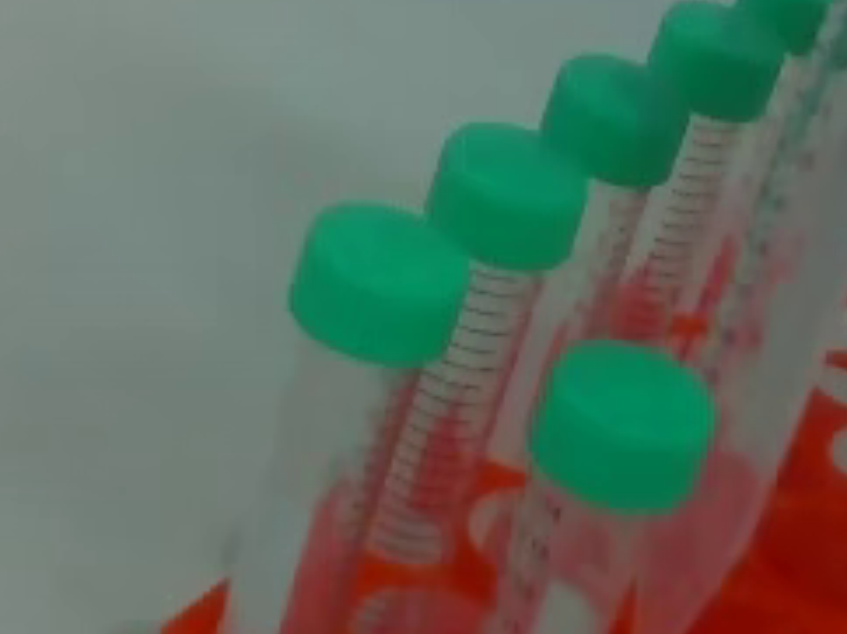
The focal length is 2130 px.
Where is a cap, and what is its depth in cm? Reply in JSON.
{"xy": [624, 425], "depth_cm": 24.6}
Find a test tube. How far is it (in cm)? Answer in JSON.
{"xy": [376, 295], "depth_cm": 25.3}
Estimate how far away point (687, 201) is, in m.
0.347
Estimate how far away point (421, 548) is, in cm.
31.4
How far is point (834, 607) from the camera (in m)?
0.359
